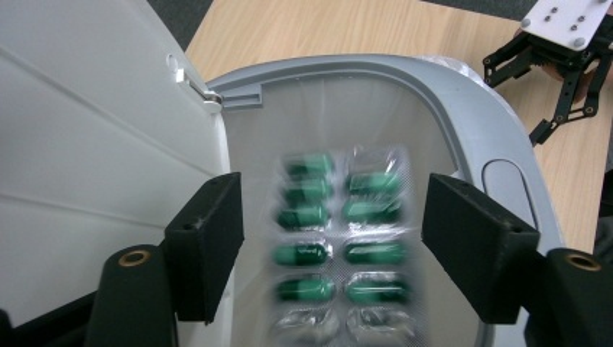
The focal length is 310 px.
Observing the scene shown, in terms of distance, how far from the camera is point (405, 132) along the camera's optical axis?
20.3cm

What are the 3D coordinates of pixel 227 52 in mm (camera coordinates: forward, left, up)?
(486, 123, 188)

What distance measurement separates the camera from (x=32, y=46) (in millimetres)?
81

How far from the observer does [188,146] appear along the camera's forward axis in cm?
15.5

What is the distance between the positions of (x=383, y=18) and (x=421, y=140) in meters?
0.356

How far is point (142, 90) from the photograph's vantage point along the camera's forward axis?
12.3cm

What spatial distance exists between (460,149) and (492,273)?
3.74 inches

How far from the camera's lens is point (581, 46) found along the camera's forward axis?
0.811ft

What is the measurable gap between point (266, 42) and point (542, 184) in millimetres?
431

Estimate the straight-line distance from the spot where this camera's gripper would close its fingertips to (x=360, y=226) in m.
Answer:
0.133

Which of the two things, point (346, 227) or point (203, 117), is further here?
point (346, 227)

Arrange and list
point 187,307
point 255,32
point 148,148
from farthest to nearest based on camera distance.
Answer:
point 255,32 → point 148,148 → point 187,307

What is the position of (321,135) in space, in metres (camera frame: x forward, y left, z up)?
(0.216, -0.010, 0.027)

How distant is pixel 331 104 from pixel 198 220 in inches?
5.66

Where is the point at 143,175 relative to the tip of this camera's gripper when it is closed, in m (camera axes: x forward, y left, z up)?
(0.006, 0.072, 0.007)

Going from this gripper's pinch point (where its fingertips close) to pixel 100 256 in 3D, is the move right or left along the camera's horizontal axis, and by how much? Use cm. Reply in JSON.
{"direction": "left", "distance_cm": 6.2}

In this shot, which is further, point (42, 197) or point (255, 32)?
point (255, 32)

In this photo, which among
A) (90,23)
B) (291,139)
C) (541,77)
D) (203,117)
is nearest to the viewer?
(90,23)

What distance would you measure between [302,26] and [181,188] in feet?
1.393

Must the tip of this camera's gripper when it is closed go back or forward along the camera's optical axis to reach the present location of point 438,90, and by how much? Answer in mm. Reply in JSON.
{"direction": "forward", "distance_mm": 50}

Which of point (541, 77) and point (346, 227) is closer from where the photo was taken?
point (346, 227)

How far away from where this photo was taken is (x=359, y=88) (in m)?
0.189

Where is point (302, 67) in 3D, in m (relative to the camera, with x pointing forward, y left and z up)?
(0.176, 0.002, 0.060)

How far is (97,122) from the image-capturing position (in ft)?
0.326

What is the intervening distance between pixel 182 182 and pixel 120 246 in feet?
0.139

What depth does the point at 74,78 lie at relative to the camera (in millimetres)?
92

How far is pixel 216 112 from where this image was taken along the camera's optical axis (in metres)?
0.180
